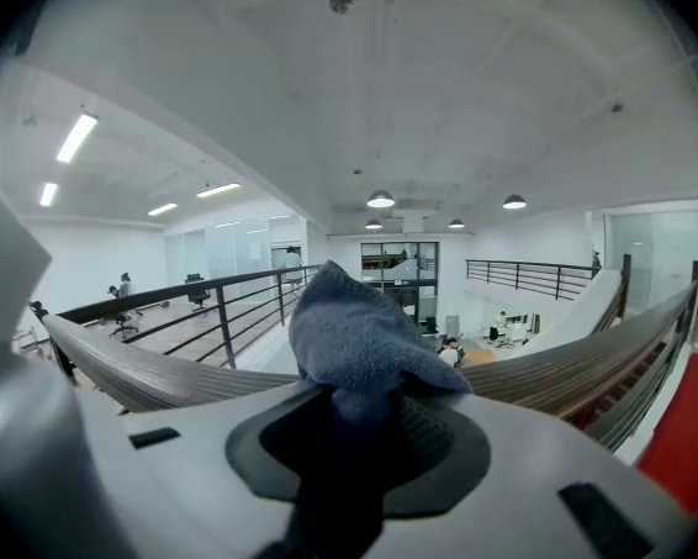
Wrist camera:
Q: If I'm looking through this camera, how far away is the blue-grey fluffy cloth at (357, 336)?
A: About 0.09m
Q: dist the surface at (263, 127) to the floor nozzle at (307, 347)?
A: No floor nozzle in view, so I can't say.
